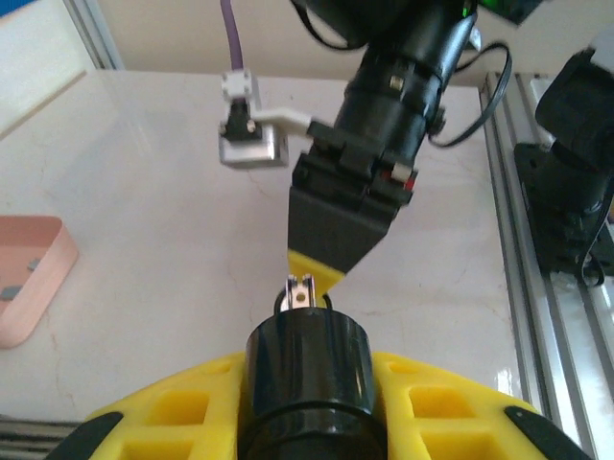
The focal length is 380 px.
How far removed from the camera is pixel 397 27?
0.695 feet

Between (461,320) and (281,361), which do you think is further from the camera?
(461,320)

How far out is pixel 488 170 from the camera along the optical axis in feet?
1.50

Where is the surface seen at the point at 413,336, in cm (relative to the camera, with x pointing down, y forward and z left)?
(9.1, 31.9, -9.0)

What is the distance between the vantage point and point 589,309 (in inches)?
12.89

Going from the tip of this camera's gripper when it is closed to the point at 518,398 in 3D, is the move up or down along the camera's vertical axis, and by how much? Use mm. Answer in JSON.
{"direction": "down", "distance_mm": 93}

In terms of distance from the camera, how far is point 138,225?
0.43 metres

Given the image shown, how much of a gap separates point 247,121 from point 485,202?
0.31 metres

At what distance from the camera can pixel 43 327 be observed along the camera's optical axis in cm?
34.5

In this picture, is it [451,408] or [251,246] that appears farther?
[251,246]

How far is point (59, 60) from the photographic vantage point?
673 millimetres

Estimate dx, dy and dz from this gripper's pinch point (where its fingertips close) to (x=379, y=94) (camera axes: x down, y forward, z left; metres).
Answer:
(-0.113, 0.123, -0.040)

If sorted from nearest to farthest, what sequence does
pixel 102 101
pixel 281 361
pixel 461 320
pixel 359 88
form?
pixel 281 361
pixel 359 88
pixel 461 320
pixel 102 101

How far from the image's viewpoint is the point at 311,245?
0.21 metres

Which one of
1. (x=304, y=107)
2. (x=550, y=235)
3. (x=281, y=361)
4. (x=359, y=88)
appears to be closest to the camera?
(x=281, y=361)

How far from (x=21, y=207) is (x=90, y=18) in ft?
1.43

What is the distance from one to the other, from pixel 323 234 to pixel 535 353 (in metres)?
0.23

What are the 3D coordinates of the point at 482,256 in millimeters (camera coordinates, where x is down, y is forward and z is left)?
(27, 371, -172)

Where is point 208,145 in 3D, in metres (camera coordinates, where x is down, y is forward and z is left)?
(-0.118, 0.529, 0.139)

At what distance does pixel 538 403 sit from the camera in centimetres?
27.8

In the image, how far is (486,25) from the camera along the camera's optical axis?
578mm

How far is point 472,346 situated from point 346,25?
0.26 meters

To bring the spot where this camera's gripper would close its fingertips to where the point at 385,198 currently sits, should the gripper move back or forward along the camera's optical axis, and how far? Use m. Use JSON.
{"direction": "forward", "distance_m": 0.111}

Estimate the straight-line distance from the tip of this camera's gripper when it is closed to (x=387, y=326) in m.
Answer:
0.25

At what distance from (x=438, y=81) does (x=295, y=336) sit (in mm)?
202

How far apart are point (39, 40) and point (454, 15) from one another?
2.328 feet

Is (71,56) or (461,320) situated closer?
(461,320)
